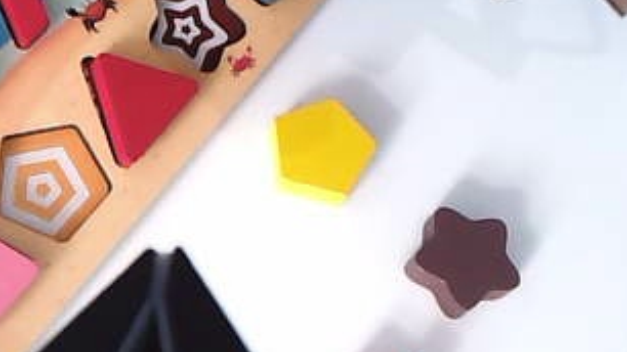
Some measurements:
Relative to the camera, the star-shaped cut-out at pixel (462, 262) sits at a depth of 301 mm.
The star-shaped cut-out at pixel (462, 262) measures 33 mm across.
